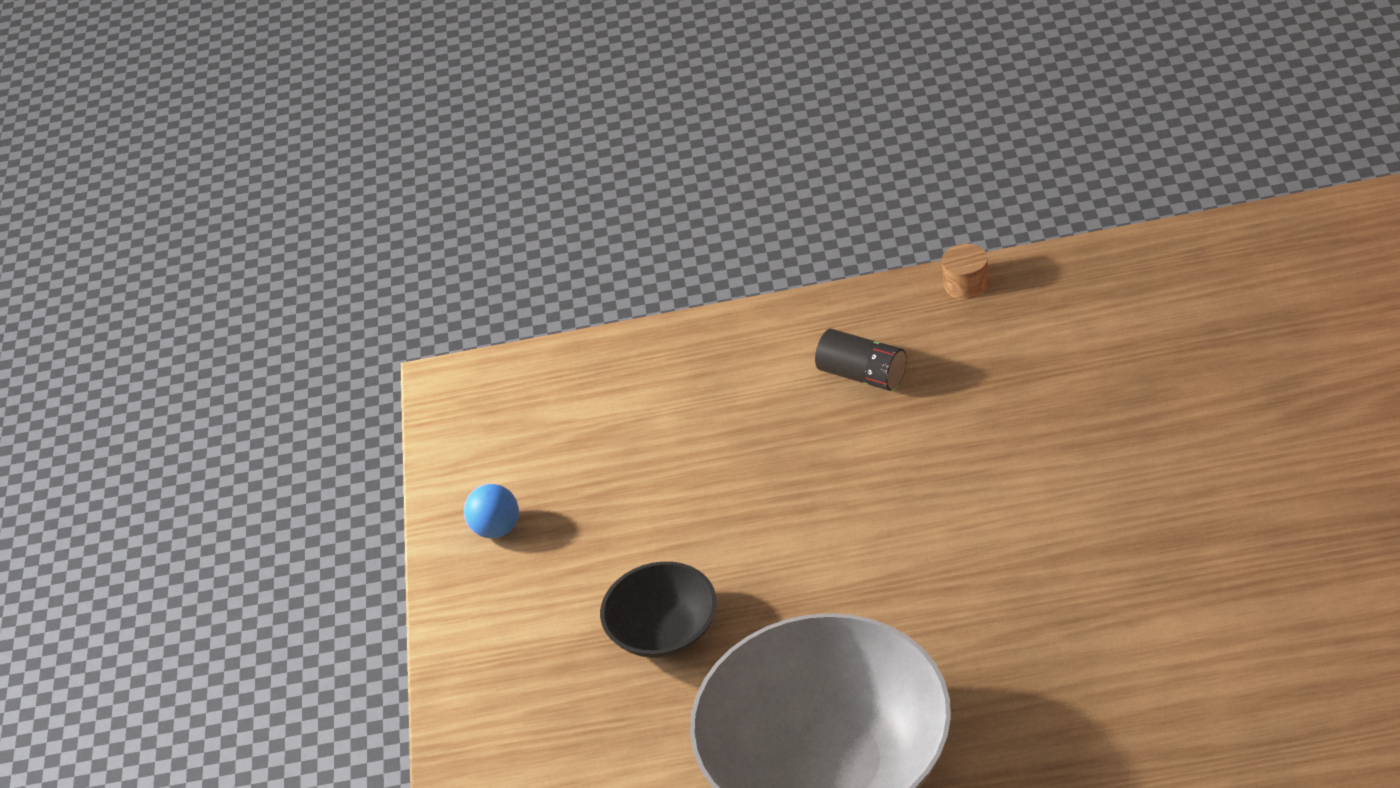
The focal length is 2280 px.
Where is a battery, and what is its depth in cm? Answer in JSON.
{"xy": [860, 359], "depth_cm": 170.0}
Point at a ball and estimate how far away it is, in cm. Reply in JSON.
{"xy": [491, 511], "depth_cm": 164.2}
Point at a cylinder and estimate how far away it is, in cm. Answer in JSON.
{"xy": [965, 271], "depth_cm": 175.3}
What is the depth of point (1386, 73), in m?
3.167
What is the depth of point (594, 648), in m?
1.582
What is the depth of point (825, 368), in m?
1.720
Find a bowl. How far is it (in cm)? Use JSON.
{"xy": [658, 609], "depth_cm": 159.3}
